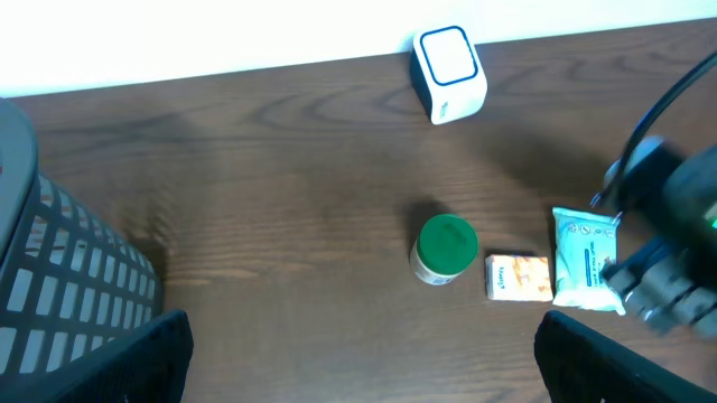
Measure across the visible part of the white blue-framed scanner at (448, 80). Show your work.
Physical span: about 13.5 cm
Edges: (432, 30), (461, 117)
Apparent span = sqrt((461 - 432)^2 + (117 - 30)^2) = 92 px
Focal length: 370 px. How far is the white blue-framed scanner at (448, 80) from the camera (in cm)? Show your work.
Distance from the camera = focal length * physical span / apparent span = 370 * 13.5 / 92 = 54.3 cm
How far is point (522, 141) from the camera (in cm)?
56.1
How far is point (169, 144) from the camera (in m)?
0.555
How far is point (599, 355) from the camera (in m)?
0.073
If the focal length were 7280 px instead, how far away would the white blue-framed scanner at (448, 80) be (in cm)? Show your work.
Distance from the camera = focal length * physical span / apparent span = 7280 * 13.5 / 92 = 1068.3 cm
